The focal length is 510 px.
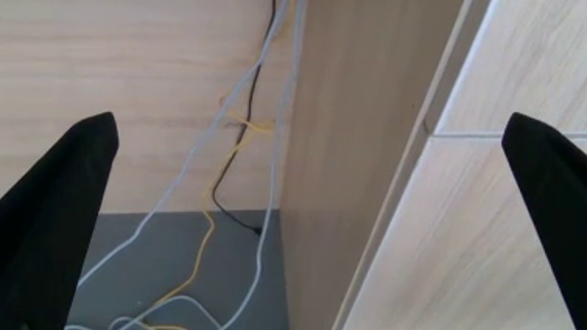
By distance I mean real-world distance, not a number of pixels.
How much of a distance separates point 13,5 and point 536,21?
30.13 inches

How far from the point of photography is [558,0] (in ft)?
0.963

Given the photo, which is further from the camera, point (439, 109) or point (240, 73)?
point (240, 73)

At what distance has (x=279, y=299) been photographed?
1.099 meters

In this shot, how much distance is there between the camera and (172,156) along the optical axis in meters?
1.066

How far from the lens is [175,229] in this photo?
3.847 feet

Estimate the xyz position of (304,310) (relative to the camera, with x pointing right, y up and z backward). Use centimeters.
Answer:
(1.7, -24.5, -86.3)

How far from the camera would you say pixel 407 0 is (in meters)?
0.389

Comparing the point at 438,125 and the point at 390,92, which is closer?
the point at 438,125

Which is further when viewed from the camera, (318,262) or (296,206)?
(296,206)

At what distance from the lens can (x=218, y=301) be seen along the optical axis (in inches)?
42.80

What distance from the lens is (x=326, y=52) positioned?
0.666 meters

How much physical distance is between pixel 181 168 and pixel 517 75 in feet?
2.792

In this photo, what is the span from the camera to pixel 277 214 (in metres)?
1.210

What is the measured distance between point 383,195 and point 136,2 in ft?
1.788

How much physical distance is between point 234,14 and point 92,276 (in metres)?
0.664

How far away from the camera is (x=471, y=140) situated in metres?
0.383

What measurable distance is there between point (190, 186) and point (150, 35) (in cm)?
40.8

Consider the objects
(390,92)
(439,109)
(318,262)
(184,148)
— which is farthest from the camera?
(184,148)

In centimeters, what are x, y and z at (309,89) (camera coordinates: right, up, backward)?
(2.4, 11.7, -80.1)

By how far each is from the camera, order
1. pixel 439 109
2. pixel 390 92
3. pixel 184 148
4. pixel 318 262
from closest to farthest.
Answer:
1. pixel 439 109
2. pixel 390 92
3. pixel 318 262
4. pixel 184 148

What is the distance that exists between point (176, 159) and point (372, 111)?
2.202 feet

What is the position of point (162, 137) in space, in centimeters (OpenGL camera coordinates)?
(-26.4, 5.3, -101.9)
